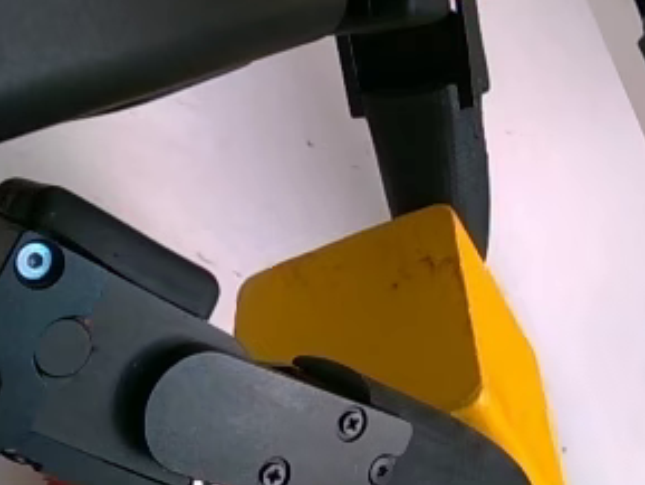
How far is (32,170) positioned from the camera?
0.697ft

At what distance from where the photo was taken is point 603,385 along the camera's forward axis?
16.20 inches

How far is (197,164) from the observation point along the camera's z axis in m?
0.263

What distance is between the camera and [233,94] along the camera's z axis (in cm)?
29.5

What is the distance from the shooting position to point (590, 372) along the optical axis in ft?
1.329

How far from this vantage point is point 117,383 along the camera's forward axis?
8.5 centimetres

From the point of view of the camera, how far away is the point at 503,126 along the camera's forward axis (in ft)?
1.544

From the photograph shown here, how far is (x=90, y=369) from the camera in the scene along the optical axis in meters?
0.083

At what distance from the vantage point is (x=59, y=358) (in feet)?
0.265
